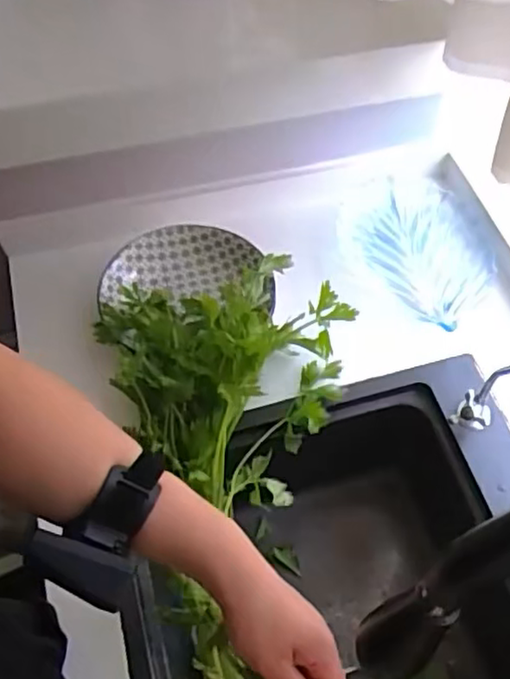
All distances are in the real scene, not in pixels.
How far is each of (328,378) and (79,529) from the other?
0.381 meters

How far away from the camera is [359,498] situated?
901mm

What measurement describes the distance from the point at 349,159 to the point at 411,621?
26.73 inches

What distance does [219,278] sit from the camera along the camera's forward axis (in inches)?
33.26

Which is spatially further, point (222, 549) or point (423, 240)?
point (423, 240)

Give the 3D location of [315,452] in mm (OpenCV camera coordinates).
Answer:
(81, 142, 791)

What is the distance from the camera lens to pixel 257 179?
88.4 cm

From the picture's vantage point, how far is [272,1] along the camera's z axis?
2.845 feet

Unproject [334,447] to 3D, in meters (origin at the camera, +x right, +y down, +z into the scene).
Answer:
(0.104, 0.137, 0.791)

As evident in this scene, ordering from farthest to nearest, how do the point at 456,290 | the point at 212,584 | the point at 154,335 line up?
1. the point at 456,290
2. the point at 154,335
3. the point at 212,584

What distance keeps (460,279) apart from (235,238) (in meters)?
0.294

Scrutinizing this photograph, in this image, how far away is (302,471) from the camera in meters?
0.820

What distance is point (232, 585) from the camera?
1.451ft

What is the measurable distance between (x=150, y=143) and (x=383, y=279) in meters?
0.324

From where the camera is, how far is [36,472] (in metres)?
0.421

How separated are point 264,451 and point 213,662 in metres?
0.242

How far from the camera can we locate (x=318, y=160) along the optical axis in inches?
34.72

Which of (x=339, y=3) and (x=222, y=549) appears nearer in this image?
(x=222, y=549)

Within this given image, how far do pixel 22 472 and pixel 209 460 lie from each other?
0.300 meters

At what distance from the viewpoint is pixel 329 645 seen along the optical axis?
0.443 metres

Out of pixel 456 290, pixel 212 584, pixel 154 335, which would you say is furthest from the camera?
pixel 456 290

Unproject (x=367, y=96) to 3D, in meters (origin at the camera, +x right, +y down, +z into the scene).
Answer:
(0.141, -0.286, 0.792)
